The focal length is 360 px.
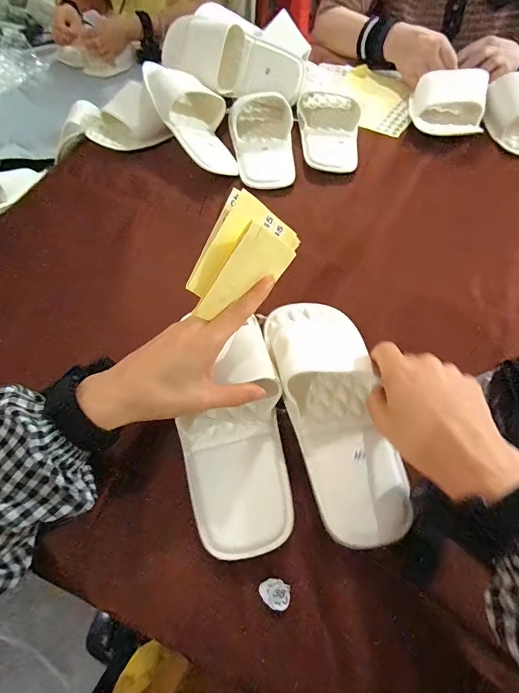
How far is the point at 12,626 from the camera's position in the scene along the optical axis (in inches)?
33.22

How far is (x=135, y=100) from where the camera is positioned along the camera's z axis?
542 mm

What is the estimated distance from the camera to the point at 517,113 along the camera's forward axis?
0.567 m

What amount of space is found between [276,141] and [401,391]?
46.4cm

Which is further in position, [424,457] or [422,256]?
[422,256]

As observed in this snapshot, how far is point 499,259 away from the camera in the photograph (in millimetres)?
463

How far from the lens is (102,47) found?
34.40 inches

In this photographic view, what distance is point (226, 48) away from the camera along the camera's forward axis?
1.829ft

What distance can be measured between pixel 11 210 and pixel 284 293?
16.10 inches

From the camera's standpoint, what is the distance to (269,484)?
29.9 cm

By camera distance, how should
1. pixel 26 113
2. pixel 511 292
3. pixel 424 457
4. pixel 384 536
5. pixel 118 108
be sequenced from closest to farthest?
pixel 424 457
pixel 384 536
pixel 511 292
pixel 118 108
pixel 26 113

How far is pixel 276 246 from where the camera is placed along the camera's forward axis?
11.82 inches

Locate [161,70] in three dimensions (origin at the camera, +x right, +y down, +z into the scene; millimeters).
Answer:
(-142, -400, 523)

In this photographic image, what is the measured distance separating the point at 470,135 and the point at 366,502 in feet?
1.942

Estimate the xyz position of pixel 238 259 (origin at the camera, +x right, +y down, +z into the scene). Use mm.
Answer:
(-16, -66, 274)

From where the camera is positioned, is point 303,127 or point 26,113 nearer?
point 303,127

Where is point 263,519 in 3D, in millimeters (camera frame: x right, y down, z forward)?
(3, 136, 284)

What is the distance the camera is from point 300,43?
60.5cm

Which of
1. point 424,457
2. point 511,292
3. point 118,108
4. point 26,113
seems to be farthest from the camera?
point 26,113

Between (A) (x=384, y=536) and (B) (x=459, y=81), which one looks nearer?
(A) (x=384, y=536)

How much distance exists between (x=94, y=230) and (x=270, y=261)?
1.353 ft

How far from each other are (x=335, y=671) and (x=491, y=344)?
363 mm

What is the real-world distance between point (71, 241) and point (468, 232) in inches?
23.34
